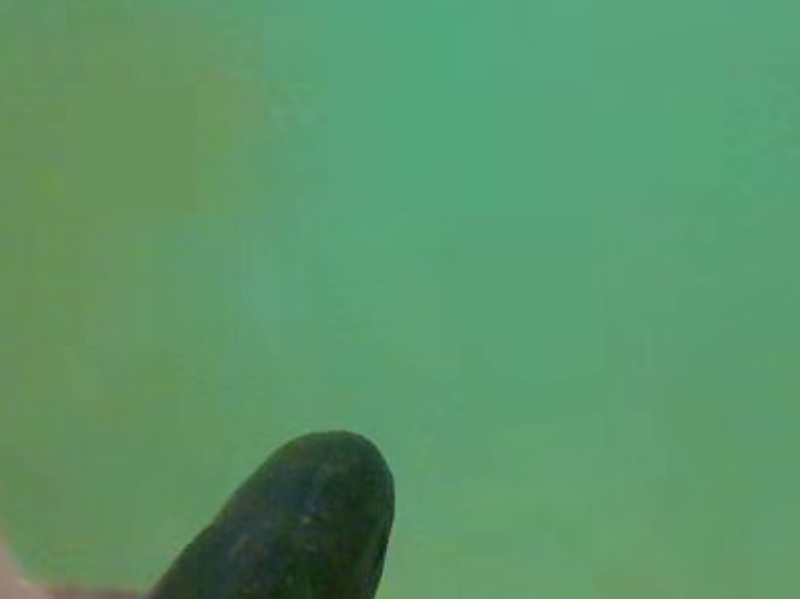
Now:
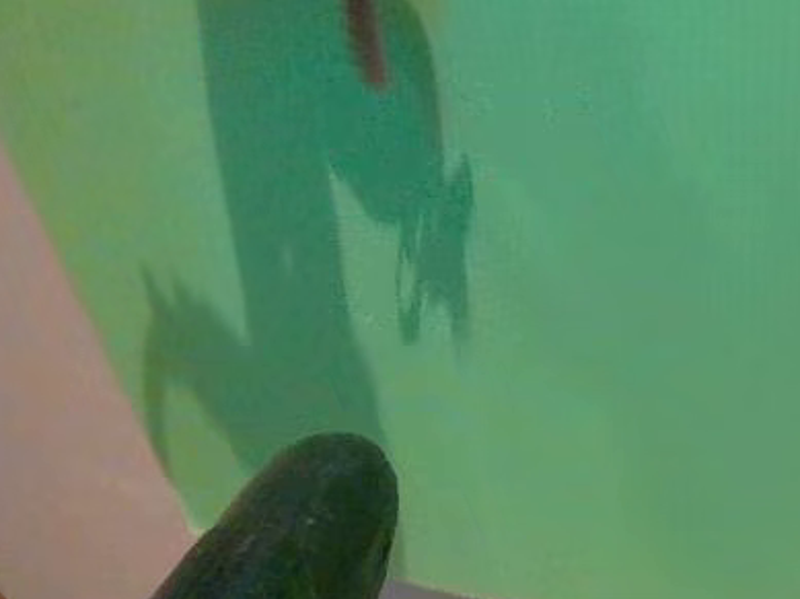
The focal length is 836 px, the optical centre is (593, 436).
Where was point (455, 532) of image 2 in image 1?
hidden
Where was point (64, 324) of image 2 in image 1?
out of view
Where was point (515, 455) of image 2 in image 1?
hidden
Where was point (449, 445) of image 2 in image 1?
hidden
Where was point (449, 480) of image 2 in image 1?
hidden
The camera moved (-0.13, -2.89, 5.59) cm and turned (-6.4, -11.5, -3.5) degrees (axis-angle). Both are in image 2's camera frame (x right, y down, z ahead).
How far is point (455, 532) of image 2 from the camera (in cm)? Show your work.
Match in image 1: hidden, so can't triangulate
Estimated depth ≈ 31.5 cm
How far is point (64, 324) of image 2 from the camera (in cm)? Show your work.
Match in image 1: out of view, so can't triangulate
Estimated depth ≈ 33.0 cm
